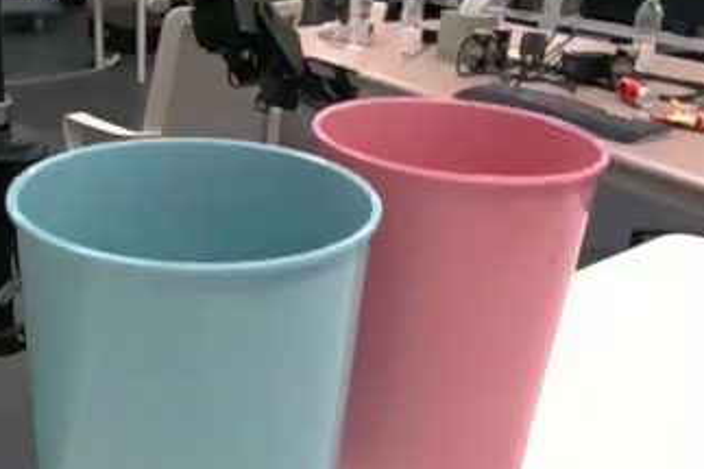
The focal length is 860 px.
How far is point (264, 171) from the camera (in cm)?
44.7
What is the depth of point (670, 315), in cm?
78.9
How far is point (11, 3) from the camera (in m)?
6.186
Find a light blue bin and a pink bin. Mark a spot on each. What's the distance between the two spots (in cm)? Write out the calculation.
Light blue bin: at (188, 356), depth: about 32.5 cm
Pink bin: at (476, 249), depth: about 43.0 cm
Offset in the image plane: about 14.7 cm
Depth offset = 43.0 - 32.5 = 10.5 cm
Distance = sqrt(offset in the image plane^2 + depth offset^2) = sqrt(14.7^2 + 10.5^2) = 18.1 cm
